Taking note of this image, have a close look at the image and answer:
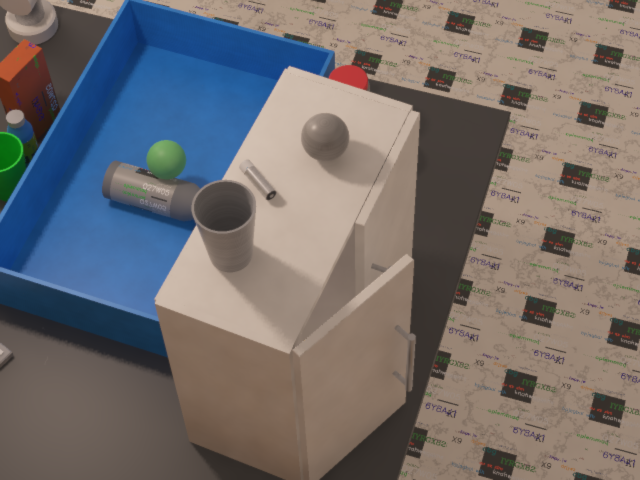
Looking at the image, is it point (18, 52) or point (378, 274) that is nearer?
point (378, 274)

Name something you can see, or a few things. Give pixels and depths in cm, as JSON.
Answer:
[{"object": "bottle", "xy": [149, 191], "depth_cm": 234.2}, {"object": "battery", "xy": [257, 179], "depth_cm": 187.9}]

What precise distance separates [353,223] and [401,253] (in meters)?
0.339

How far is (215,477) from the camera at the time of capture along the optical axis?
6.988 ft

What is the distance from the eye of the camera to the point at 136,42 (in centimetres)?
259.5

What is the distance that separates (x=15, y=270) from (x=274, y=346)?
29.15 inches

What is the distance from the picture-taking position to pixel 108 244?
7.744ft

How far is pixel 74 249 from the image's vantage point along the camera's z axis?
2357mm

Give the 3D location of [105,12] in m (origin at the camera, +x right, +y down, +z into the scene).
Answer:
(-0.583, -0.618, 3.758)

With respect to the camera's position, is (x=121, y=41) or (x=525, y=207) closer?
(x=121, y=41)

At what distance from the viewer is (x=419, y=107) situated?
2.506 metres

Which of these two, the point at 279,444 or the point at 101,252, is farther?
the point at 101,252

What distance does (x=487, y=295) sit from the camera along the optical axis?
325.3 cm

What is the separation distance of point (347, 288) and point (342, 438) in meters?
0.228

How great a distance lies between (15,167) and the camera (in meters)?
2.334

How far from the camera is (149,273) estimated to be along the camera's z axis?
91.63 inches

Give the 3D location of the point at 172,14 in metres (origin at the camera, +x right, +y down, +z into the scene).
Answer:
(-0.266, -0.406, 2.493)

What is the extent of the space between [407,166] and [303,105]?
0.574ft
